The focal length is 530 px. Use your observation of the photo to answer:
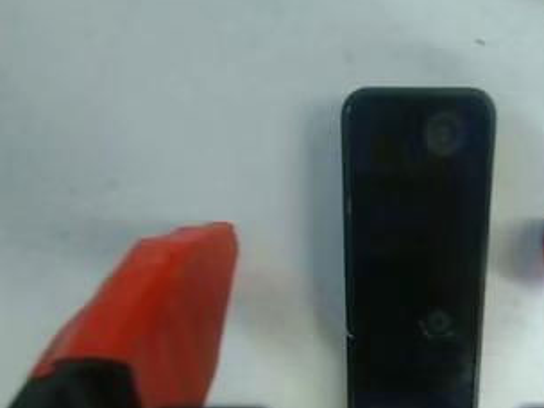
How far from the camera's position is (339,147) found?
0.383 ft

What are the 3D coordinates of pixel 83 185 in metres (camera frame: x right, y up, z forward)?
(-0.041, 0.003, 0.132)

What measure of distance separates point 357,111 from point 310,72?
1.4 cm

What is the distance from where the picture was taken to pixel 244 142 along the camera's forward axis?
0.121 m

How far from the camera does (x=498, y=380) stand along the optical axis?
11.7 centimetres

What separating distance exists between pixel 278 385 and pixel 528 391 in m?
0.062

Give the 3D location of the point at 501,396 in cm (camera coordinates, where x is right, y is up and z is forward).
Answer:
(5.5, -4.6, 11.8)

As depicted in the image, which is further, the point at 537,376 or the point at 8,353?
the point at 8,353

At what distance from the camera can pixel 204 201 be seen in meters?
0.126

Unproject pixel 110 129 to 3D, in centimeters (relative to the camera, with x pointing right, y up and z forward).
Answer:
(-3.4, 1.5, 12.8)

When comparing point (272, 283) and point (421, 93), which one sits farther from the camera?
point (272, 283)

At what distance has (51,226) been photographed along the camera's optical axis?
13.6 cm

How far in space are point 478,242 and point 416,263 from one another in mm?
14

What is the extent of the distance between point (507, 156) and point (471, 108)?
15 millimetres

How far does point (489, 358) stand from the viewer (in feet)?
0.384

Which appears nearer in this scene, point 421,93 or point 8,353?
point 421,93

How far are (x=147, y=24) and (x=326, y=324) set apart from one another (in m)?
0.074

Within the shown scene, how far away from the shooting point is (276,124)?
11.9 cm

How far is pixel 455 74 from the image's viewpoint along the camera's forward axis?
108 mm

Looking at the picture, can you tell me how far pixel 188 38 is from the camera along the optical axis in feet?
0.394

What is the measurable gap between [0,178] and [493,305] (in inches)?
4.52
